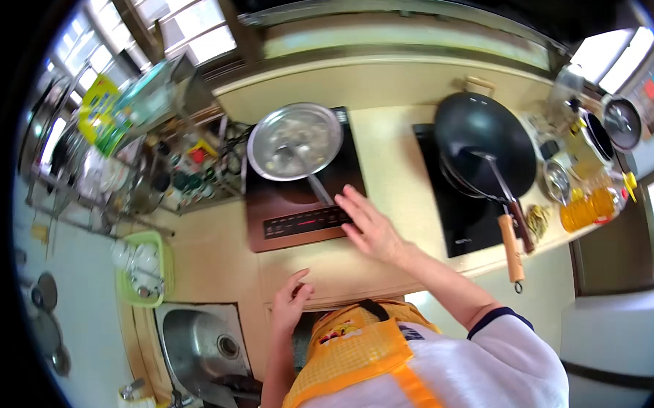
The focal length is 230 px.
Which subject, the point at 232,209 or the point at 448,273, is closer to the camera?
the point at 448,273

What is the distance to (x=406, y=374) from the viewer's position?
0.537ft

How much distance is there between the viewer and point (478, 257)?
527 mm

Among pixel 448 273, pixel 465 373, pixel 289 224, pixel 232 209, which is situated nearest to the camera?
pixel 465 373

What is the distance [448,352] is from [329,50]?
674mm

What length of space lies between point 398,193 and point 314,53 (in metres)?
0.457

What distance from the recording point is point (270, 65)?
52.3 centimetres

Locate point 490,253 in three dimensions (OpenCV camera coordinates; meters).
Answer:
(0.472, 0.143, 0.523)

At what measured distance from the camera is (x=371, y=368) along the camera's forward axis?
190mm

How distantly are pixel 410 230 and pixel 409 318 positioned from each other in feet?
0.800

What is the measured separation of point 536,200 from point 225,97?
111.5cm

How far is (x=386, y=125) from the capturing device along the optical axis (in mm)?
666

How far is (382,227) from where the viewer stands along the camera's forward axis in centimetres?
34.1

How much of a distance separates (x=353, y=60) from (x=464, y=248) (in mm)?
709

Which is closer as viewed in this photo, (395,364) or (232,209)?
(395,364)

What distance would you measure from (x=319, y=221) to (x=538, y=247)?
2.258ft

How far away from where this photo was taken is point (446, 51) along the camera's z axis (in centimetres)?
47.6

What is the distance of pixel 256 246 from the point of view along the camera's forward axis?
54.2cm

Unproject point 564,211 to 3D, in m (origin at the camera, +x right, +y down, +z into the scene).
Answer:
(0.866, 0.011, 0.480)

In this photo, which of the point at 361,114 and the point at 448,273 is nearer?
the point at 448,273

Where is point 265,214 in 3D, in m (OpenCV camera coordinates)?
(-0.156, 0.025, 0.557)

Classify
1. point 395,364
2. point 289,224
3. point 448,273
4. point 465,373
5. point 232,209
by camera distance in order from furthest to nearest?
1. point 232,209
2. point 289,224
3. point 448,273
4. point 395,364
5. point 465,373

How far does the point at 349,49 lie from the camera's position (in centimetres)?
51.2
